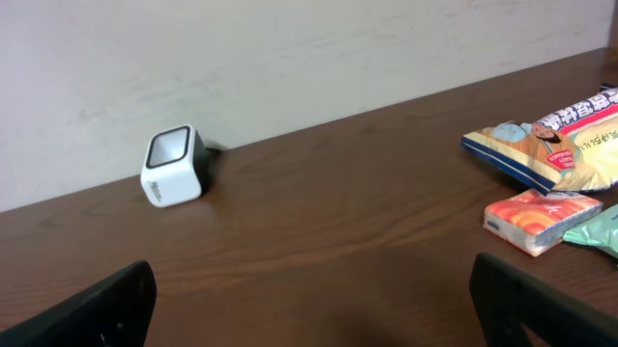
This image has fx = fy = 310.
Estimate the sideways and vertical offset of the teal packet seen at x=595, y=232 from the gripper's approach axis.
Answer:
Right by 9.2 inches / down by 3.1 inches
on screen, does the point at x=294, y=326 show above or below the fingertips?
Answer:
Below
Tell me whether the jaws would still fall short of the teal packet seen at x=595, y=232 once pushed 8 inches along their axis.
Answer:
No
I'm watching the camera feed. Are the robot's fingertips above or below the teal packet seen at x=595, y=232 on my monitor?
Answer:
Below
